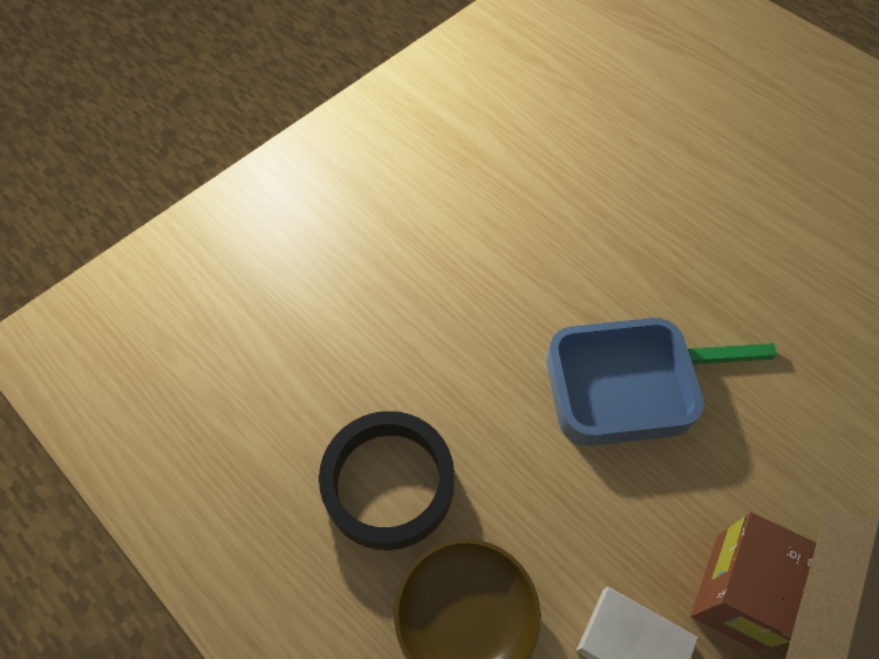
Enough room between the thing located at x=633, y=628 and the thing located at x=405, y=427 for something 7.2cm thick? Yes
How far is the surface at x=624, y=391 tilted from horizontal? 0°
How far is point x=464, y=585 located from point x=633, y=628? 11.4cm
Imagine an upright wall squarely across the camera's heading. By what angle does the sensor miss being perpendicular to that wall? 29°
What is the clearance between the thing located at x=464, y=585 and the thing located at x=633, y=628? 2.7cm
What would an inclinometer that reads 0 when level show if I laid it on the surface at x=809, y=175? 0°
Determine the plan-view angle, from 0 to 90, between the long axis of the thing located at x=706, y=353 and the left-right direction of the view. 4°
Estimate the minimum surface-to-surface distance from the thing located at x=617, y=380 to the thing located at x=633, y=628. 10.5cm
